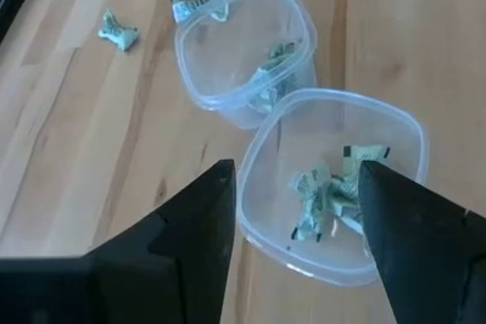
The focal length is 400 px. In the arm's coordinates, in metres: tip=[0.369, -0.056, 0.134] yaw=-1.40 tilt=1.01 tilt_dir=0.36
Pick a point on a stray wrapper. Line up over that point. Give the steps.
Stray wrapper: pixel (122, 35)
Going straight down, the gripper lands at: (350, 278)
Gap right in the image ~ -0.181 m
Gap up in the image ~ 0.223 m
Image right, in the arm's axes = (cos(yaw), sin(yaw)) = (cos(-1.40), sin(-1.40)) = (0.170, -0.985)
Image up, in the arm's axes = (-sin(yaw), cos(yaw)) = (0.985, 0.170)
Move = gap right * image right + gap up * image up = -0.181 * (0.170, -0.985) + 0.223 * (0.985, 0.170) = (0.189, 0.216) m
Goal = tip + move = (0.369, -0.056) + (0.189, 0.216) = (0.558, 0.160) m
Length of the move = sqrt(0.189**2 + 0.216**2) = 0.287 m
Lined up before moving (within 0.02 m)? 0.287 >= 0.02, so no
